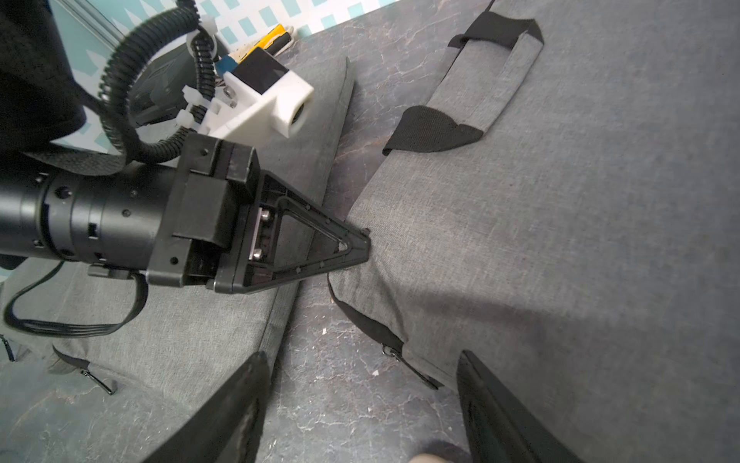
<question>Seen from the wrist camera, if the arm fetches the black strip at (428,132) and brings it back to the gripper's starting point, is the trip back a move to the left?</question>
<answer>Yes</answer>
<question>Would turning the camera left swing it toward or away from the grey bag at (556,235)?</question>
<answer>Away from</answer>
